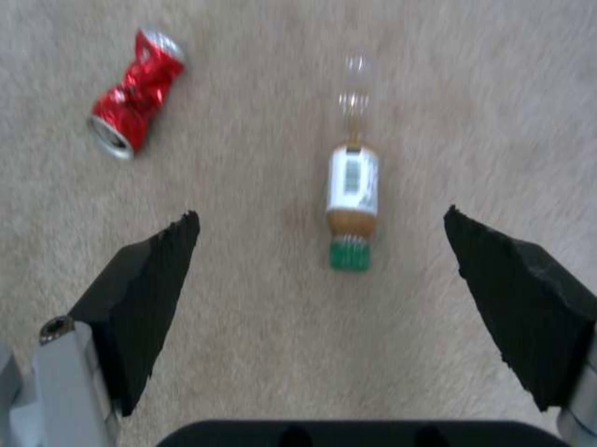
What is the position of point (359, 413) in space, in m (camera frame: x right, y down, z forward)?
(0.061, 0.144, 0.306)

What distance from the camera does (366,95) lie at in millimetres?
367

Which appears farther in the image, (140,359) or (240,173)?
(240,173)

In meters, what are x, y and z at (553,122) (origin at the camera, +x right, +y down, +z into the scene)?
(0.289, -0.087, 0.343)

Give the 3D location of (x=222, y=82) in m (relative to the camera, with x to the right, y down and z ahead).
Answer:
(-0.097, -0.135, 0.385)

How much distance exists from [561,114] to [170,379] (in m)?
0.490

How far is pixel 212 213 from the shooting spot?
356 mm

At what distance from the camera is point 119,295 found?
0.077 meters

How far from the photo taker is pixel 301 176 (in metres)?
0.356

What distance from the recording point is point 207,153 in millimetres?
369

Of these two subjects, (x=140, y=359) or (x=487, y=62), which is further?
(x=487, y=62)

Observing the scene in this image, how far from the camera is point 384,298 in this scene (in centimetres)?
32.5

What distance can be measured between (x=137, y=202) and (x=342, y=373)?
28.0 centimetres

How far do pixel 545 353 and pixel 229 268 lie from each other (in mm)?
301

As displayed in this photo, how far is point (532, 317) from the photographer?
81 millimetres

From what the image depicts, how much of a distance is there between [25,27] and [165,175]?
0.911 ft

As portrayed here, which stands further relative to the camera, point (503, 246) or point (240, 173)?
point (240, 173)

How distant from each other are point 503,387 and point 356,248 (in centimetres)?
18.2

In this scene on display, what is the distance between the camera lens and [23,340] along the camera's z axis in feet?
1.078

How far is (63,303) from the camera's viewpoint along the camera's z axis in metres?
0.338

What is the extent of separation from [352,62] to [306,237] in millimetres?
175
